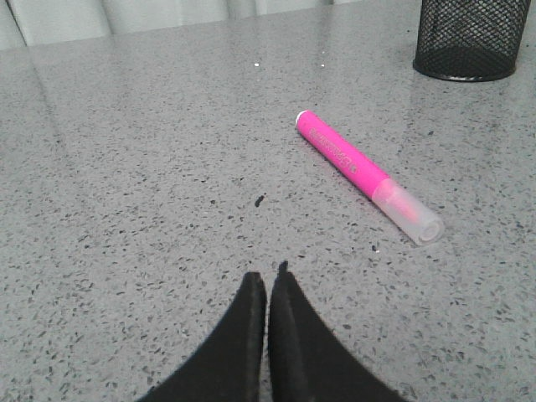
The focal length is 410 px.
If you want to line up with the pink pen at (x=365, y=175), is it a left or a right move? Right.
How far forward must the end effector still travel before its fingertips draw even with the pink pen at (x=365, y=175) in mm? 109 millimeters.
